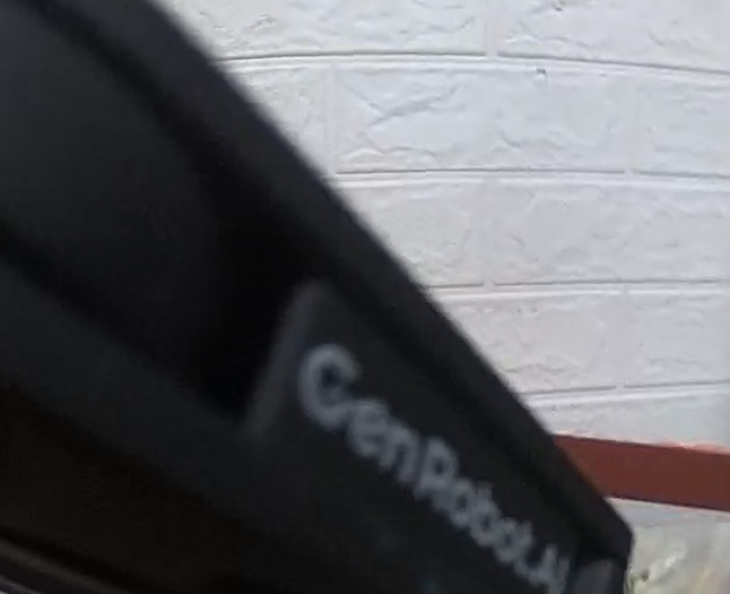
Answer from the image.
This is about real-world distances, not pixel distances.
The vector from point (469, 128) to point (416, 173) has a length of 4.3 cm.
The real-world distance between point (594, 163) and point (650, 352) is approximately 13.4 cm.
Relative to the camera, point (575, 270) sits at a depth of 52.9 cm.
Measured point to point, point (483, 229) and point (624, 254) are 9.6 cm apart.
